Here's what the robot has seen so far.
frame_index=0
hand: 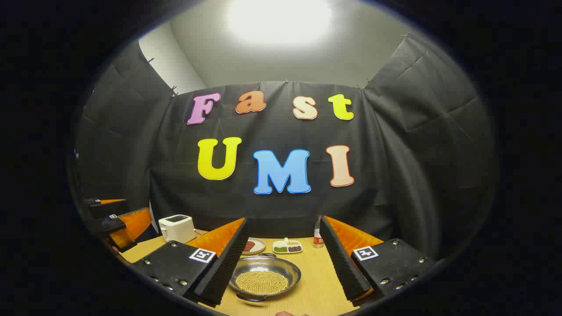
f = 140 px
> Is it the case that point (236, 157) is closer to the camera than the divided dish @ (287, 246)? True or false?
false
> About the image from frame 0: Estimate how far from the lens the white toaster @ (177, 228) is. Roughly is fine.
49 centimeters
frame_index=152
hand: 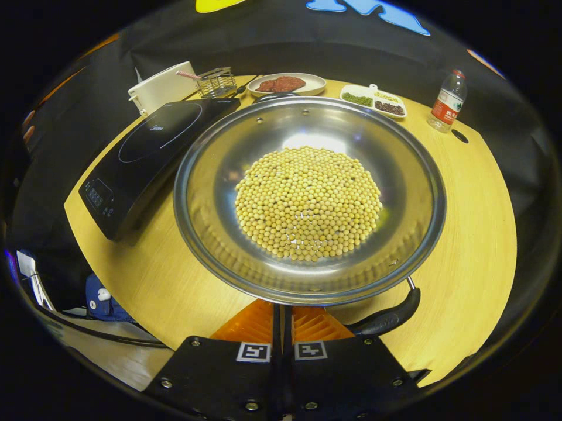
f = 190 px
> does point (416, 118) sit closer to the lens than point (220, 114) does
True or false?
false
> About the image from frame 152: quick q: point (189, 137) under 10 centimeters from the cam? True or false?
false
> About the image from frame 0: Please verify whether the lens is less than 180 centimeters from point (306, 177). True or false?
true
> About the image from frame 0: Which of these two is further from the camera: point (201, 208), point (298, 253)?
point (201, 208)
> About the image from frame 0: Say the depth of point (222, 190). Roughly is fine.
84 centimeters
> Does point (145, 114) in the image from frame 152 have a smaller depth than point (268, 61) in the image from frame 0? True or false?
true
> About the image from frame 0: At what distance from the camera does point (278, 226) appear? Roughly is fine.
80 centimeters
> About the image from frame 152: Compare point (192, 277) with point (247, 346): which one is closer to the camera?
point (247, 346)
